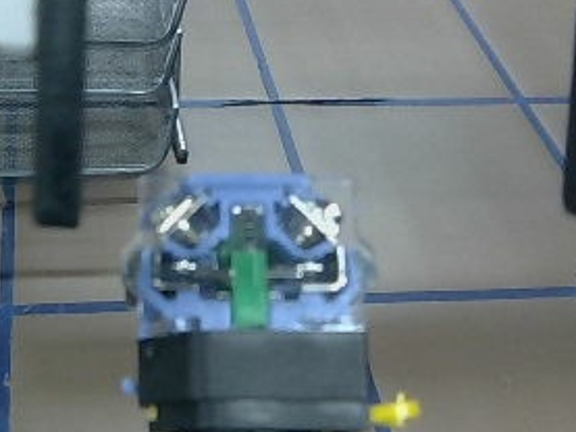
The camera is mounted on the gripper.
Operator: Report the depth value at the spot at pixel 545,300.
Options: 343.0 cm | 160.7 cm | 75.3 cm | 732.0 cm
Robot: 75.3 cm
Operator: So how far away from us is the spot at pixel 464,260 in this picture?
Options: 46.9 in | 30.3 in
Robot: 30.3 in
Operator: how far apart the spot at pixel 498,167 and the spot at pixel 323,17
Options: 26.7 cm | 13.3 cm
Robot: 26.7 cm
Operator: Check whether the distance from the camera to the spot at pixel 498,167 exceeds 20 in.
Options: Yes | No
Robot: Yes
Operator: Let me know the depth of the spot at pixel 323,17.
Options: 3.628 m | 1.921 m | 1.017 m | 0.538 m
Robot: 1.017 m
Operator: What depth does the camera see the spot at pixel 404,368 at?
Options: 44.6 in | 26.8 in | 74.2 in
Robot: 26.8 in
